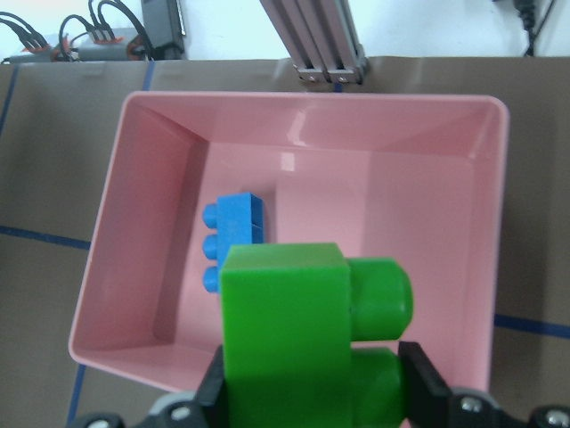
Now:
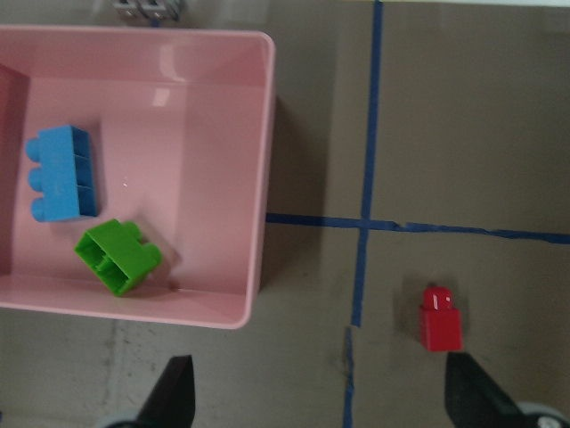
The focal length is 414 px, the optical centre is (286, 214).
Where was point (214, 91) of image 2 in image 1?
[402, 160]
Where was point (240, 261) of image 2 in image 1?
hidden
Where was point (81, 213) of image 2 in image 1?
hidden
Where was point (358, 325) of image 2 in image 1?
out of view
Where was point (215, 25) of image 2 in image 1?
[406, 88]
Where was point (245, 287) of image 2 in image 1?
hidden
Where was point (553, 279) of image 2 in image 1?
out of view
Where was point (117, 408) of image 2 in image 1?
out of view
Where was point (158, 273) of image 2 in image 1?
hidden
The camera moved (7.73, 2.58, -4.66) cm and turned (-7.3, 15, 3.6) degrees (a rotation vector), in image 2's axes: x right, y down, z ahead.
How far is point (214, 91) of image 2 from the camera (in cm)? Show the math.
Match in image 1: (402, 160)
Lens distortion: small
Without the rotation = (402, 160) rotated by (7.3, -15, -3.6) degrees = (287, 104)
Parallax in x = 287 - 214 = 73 px
Pixels from centre = 287 - 286 = 1 px
Depth = (focal length * move right - pixels from centre * move ahead) / parallax = (414 * 7.73 - 1 * (-4.66)) / 73 = (3200.22 - (-4.66)) / 73 = 3204.88 / 73 = 43.9 cm
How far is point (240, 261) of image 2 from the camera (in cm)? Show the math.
Match in image 1: hidden, so can't triangulate
Depth ~ 42.6 cm
